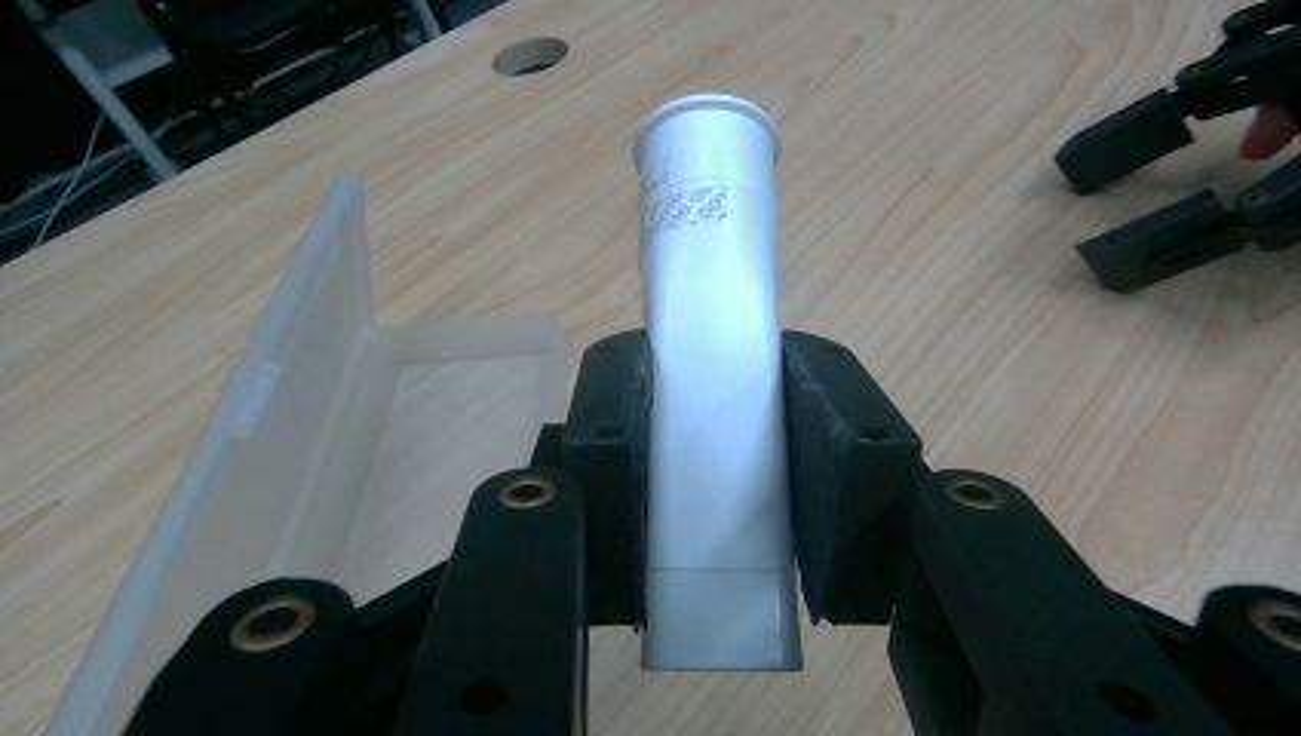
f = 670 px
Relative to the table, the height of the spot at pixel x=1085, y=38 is 0.0 cm.
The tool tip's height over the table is 9.3 cm.
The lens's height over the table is 18.6 cm.
